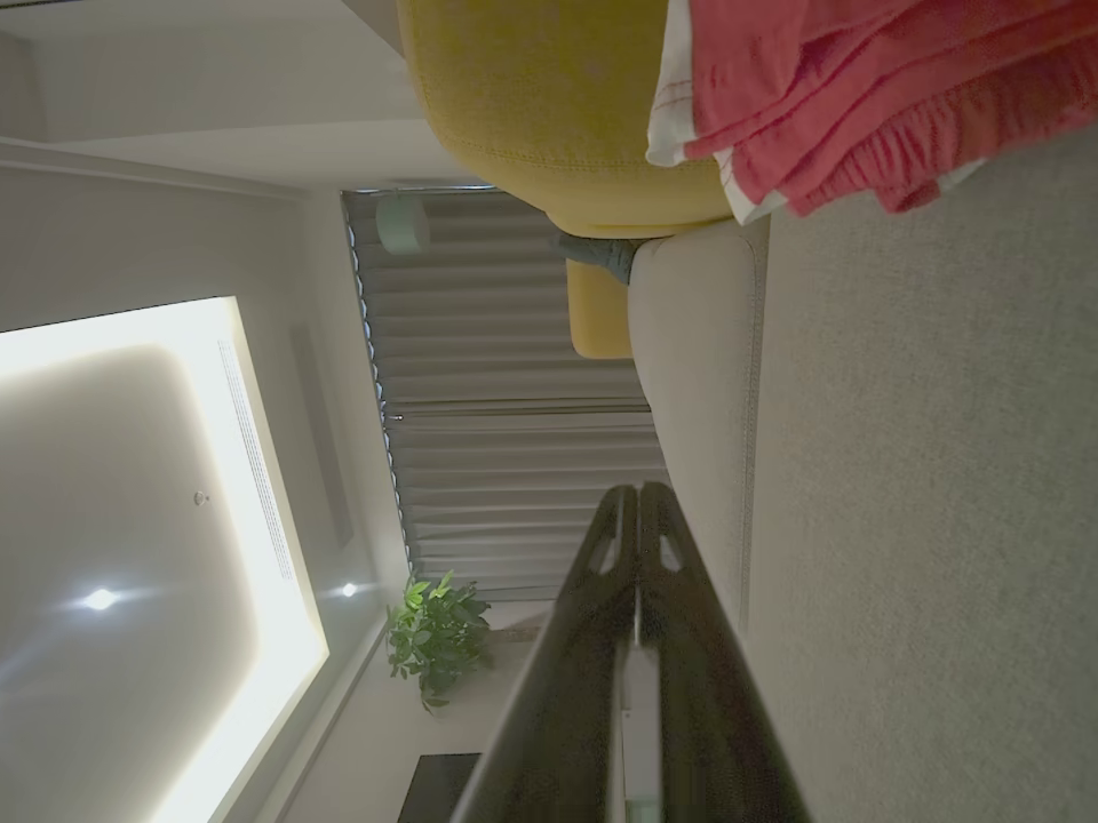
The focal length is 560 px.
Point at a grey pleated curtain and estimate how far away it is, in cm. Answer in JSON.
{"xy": [494, 399], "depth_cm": 399.5}
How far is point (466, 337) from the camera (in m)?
3.844
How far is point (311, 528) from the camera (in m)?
3.599
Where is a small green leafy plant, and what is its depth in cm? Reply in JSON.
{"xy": [438, 634], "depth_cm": 358.0}
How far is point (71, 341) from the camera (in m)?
1.968
